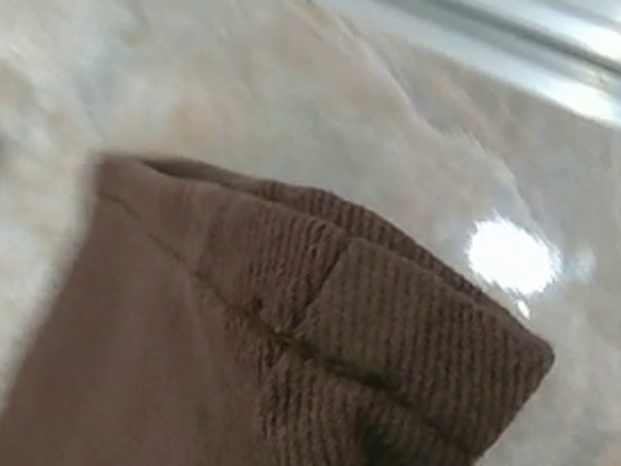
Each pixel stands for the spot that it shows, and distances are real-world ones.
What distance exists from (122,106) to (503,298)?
0.426 ft

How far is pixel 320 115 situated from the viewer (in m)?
0.257

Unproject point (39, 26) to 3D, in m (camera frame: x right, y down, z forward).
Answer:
(-0.089, -0.068, 0.292)

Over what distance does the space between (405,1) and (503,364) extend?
184 mm

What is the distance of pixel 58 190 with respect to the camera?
28.0 cm

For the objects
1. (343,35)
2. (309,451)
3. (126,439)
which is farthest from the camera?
(343,35)

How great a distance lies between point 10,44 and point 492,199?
6.57 inches

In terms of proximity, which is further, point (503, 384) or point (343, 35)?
point (343, 35)

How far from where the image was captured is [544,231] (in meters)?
0.233

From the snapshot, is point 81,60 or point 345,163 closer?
point 345,163

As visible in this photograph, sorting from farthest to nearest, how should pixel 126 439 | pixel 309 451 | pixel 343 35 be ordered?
pixel 343 35 > pixel 126 439 > pixel 309 451

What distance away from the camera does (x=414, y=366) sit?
0.312 ft

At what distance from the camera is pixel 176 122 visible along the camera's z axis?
0.886 feet

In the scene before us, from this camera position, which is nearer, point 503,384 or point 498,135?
point 503,384

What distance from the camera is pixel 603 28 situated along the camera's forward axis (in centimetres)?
24.7

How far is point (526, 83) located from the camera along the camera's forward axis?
0.245m

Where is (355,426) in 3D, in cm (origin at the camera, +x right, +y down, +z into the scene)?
(0.5, 2.0, 9.4)

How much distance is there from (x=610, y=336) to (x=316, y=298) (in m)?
0.147

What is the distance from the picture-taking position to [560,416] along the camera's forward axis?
225mm

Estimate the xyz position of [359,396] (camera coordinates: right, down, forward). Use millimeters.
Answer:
(5, 17, 95)

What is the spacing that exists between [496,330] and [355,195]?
0.511ft

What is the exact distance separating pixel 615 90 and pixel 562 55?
17mm

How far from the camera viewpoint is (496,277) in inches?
9.23
